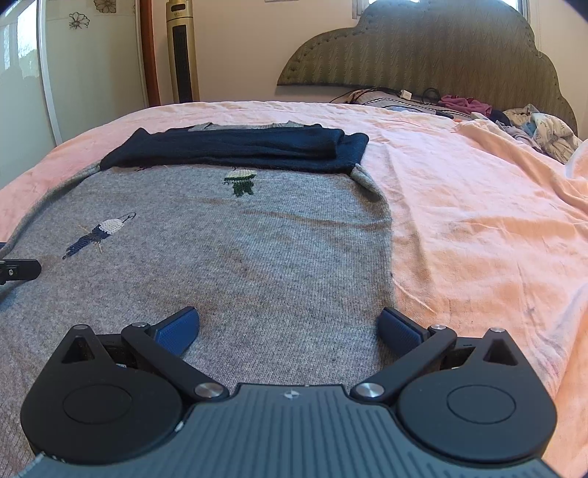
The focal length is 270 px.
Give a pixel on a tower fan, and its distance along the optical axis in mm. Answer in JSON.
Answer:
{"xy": [182, 55], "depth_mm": 975}

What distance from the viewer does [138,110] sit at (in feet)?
4.067

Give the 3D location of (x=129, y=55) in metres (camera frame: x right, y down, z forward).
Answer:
(-0.870, -1.031, 1.009)

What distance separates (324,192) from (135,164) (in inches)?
10.72

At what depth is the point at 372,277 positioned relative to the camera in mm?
161

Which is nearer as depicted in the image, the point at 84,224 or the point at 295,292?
the point at 295,292

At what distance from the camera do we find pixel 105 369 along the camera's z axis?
0.055 metres

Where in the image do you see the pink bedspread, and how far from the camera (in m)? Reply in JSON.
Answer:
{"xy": [477, 220], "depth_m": 0.204}

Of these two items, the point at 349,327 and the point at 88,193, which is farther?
the point at 88,193

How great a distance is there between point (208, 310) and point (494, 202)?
0.968ft

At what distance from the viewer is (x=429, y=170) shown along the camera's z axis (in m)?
0.291

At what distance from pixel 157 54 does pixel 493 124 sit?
1631mm

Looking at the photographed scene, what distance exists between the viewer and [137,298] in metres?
0.149

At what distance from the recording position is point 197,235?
0.651ft

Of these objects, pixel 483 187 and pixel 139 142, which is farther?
pixel 139 142

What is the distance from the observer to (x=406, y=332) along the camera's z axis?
0.320 ft

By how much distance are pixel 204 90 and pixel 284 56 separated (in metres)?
0.471

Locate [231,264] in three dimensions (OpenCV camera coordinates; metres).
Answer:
(-0.038, 0.012, 0.174)

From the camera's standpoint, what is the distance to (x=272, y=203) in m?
0.232
